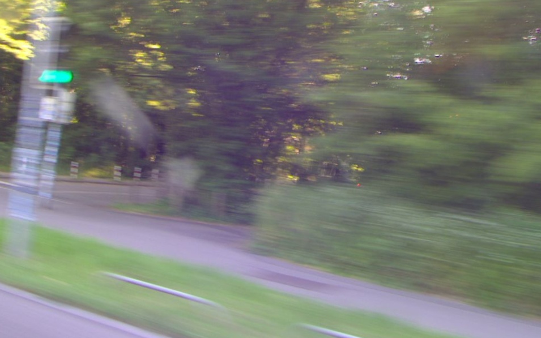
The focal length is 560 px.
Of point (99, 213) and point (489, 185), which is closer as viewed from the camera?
point (489, 185)

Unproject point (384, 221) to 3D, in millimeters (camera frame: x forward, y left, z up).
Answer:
(9294, -1875, -841)

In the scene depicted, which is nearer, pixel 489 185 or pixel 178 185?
pixel 489 185

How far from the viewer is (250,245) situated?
1148 cm

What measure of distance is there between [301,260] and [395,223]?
1786 millimetres

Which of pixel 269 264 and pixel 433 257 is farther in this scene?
pixel 269 264

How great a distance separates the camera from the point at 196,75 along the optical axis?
16268 millimetres

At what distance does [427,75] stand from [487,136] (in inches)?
123

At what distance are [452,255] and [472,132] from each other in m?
1.85

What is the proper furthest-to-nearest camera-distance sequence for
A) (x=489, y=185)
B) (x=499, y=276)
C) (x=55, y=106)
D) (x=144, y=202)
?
(x=144, y=202) > (x=55, y=106) > (x=489, y=185) > (x=499, y=276)

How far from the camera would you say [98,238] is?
10291 millimetres

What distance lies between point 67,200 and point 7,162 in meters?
9.45

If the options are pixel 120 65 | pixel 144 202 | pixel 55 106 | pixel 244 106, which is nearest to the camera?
pixel 55 106

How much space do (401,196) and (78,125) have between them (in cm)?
2566

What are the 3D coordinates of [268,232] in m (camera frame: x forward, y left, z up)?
(11.12, 0.04, -1.23)

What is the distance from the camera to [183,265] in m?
7.91

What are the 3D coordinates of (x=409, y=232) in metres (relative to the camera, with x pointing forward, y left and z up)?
(9.39, -2.30, -1.03)

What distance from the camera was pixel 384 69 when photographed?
10.4 metres

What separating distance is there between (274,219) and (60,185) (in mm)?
14469

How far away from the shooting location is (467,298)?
333 inches

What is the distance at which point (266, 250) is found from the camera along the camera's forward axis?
1085cm

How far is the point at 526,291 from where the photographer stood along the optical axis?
806cm

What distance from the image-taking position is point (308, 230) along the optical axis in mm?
10023
